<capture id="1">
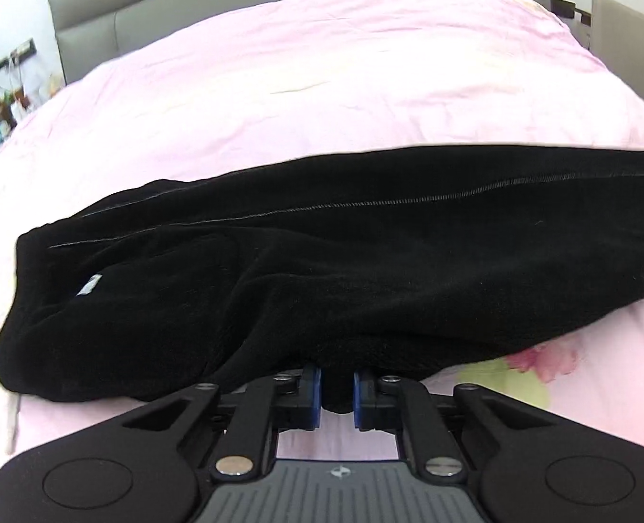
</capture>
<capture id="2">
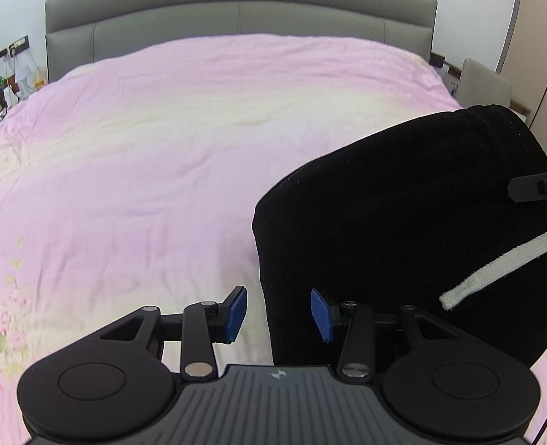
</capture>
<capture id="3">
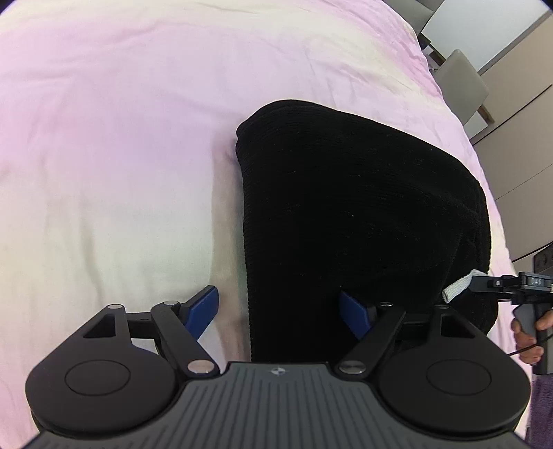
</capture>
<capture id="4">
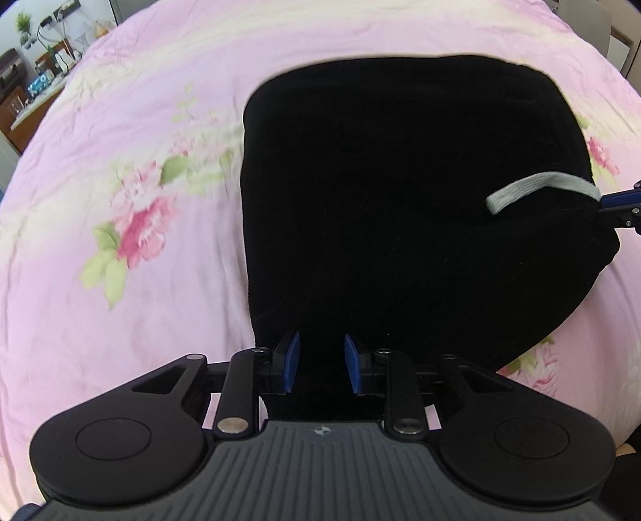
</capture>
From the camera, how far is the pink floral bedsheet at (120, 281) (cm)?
~21.2 cm
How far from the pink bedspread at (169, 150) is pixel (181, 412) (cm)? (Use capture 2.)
~44.5 cm
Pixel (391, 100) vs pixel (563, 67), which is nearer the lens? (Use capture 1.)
pixel (391, 100)
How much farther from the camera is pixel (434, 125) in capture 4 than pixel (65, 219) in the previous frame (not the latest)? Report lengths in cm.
7.6 cm
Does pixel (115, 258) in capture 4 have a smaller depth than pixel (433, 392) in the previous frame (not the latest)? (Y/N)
N
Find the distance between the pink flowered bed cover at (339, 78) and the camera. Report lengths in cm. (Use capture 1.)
~54.8 cm
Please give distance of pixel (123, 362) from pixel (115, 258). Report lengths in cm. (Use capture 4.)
~9.6 cm
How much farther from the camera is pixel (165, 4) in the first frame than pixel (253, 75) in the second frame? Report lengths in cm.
37.5 cm
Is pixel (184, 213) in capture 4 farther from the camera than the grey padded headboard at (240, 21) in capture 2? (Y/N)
N
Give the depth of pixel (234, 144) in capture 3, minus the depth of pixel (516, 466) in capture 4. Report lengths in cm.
14.9 cm
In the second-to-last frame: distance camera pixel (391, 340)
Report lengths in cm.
~7.4 cm
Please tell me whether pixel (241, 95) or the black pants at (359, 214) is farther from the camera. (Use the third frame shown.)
pixel (241, 95)
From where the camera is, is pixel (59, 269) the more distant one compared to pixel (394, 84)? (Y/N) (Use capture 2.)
N
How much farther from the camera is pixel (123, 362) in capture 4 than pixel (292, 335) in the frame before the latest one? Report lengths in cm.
4.3 cm
